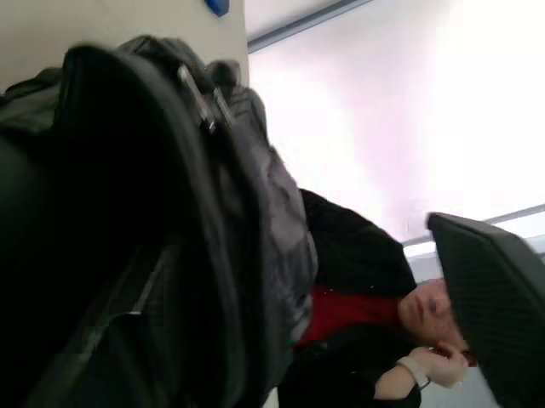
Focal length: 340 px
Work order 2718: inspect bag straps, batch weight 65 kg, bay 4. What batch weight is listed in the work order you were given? 65 kg
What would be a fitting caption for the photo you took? A person in a dark jacket and red top, seen beside an open black bag.
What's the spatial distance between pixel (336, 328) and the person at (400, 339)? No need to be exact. 168 mm
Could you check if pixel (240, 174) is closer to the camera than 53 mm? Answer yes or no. no
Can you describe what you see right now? I see an open black bag with zips filling the left side, a person in a dark jacket and red top with a hand raised near their face on the lower right, and a dark object partly covering their head.
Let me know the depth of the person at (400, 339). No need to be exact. 845 mm
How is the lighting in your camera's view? The bright background on the right is washed out, while the inside of the dark bag is almost lost in shadow.
